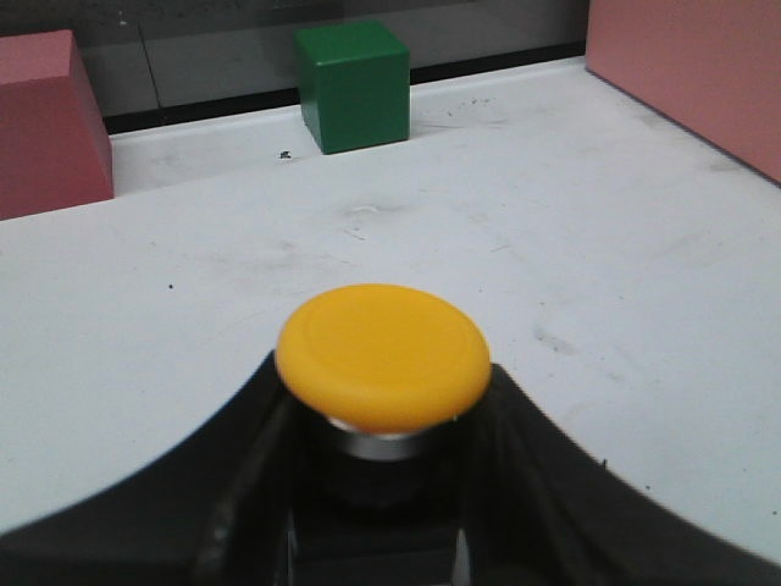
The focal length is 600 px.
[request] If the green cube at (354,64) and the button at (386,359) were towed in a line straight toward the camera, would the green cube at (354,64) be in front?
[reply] no
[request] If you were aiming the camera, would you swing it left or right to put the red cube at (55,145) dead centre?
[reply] left
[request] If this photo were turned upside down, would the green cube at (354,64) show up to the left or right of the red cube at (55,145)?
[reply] left
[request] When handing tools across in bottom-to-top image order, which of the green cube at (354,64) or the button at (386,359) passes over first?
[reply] the button
